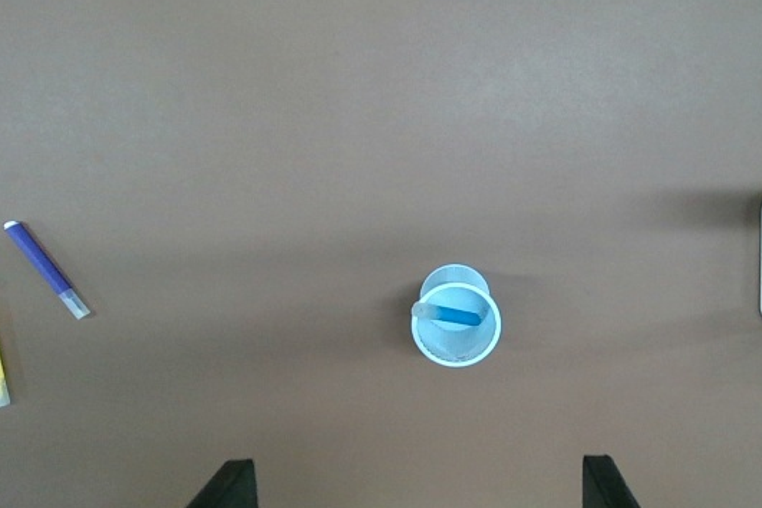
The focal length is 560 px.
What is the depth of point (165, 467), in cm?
70.5
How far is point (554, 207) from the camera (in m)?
0.637
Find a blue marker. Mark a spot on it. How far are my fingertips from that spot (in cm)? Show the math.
Where the fingertips would meet: pixel (420, 467), depth ≈ 16.4 cm
Blue marker: pixel (17, 233), depth ≈ 63.1 cm
Forward = object depth − fingertip depth = 63.1 − 16.4 = 46.7 cm
Right of the fingertips ≈ -49.3 cm
Down from the fingertips ≈ -9.6 cm
Straight-line distance = √(forward² + right² + down²) = √(46.7² + (-49.3)² + (-9.6)²) = 68.6 cm
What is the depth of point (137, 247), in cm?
64.5
